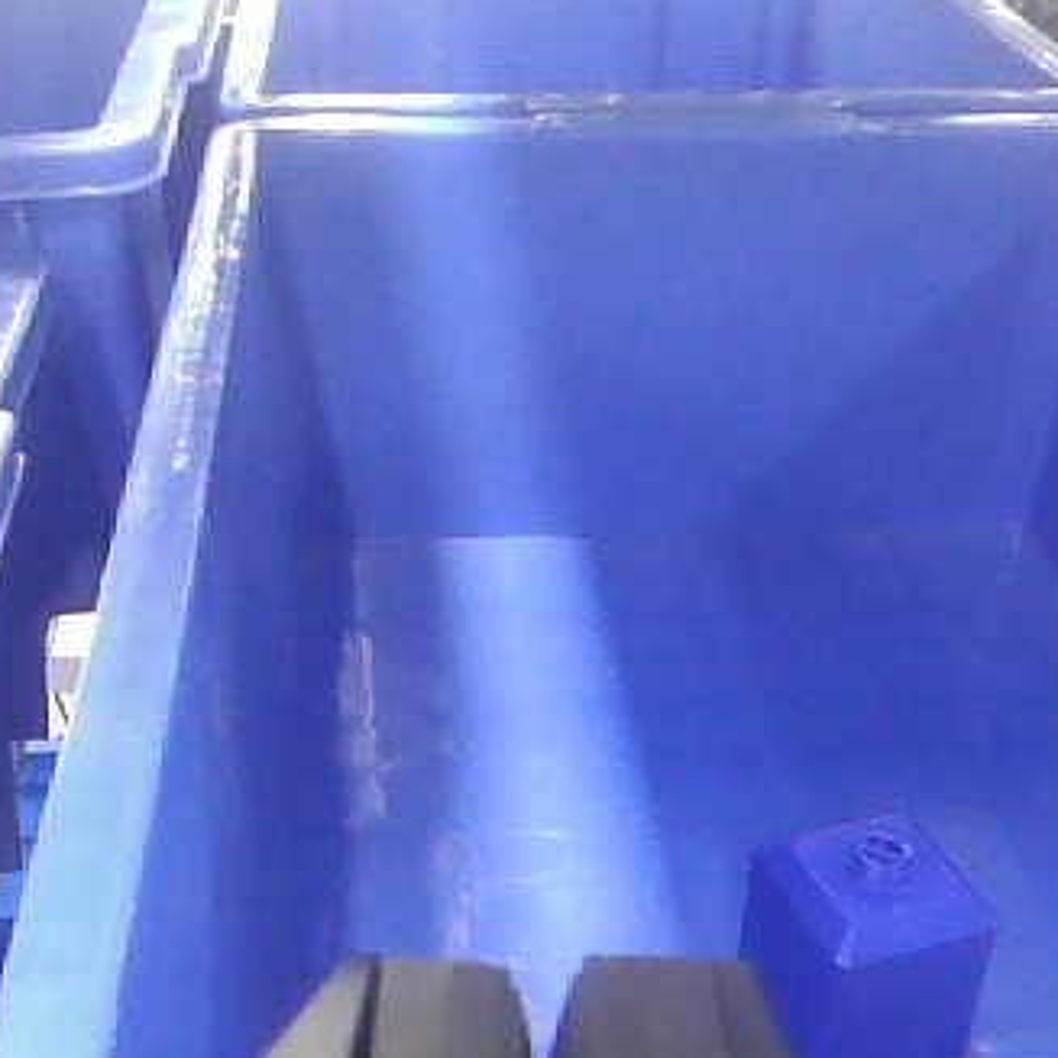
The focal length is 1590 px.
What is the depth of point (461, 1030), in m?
0.11
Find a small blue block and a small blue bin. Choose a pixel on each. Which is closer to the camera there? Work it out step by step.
Small blue block: at (865, 943), depth ~ 37.2 cm
Small blue bin: at (642, 499), depth ~ 66.6 cm
Comparison: 37.2 < 66.6
Answer: small blue block
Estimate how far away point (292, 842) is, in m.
0.48
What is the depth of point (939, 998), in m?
0.39
